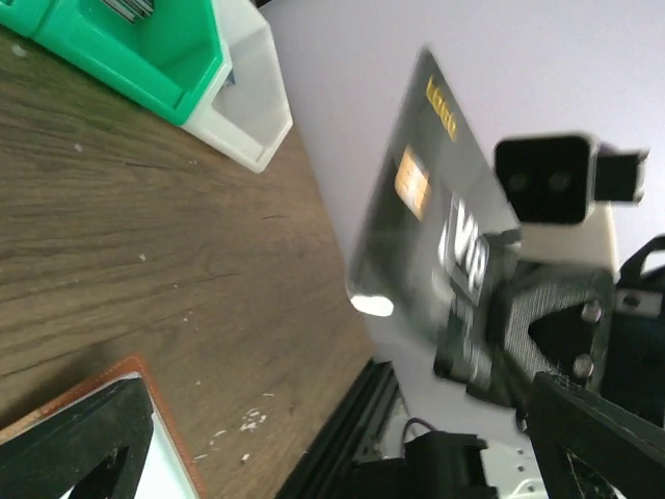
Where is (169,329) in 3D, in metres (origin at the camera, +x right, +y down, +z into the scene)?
(-0.124, 0.057, 0.302)

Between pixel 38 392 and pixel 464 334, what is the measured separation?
0.219 m

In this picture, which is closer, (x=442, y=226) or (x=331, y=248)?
(x=442, y=226)

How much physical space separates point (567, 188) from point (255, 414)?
304 mm

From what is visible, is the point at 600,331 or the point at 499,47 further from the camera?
the point at 499,47

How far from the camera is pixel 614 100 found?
60.4cm

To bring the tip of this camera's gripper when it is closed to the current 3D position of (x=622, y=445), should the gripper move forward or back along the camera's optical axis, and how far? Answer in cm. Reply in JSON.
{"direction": "back", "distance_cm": 3.1}

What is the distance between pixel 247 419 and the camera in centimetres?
35.0

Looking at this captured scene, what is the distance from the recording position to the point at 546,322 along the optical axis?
16.2 cm

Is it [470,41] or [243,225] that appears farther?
[470,41]

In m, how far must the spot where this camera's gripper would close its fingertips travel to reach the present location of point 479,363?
0.045

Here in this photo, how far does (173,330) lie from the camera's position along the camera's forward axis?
0.304 meters

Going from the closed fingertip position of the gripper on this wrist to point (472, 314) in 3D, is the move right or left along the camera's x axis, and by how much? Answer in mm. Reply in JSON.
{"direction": "right", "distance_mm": 36}

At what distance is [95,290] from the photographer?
255 millimetres

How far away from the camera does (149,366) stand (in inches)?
10.80

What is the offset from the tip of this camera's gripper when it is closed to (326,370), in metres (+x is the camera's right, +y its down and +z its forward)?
(-0.013, 0.114, 0.421)

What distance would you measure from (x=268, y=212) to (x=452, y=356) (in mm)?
431

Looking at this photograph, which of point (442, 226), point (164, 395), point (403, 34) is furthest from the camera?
point (403, 34)

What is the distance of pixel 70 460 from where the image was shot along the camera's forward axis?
0.068 metres

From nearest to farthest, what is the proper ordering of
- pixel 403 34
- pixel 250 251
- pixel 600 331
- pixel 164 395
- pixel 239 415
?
pixel 600 331
pixel 164 395
pixel 239 415
pixel 250 251
pixel 403 34

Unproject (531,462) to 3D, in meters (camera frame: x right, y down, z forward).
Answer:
(0.195, 0.210, 0.404)

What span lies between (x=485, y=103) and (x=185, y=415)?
62.7 cm

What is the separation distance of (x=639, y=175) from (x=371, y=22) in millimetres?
653

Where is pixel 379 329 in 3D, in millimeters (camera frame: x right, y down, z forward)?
(80, 141, 758)

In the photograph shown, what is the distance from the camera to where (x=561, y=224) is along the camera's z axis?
189mm

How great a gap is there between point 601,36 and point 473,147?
26.79 inches

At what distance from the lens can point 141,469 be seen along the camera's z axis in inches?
3.59
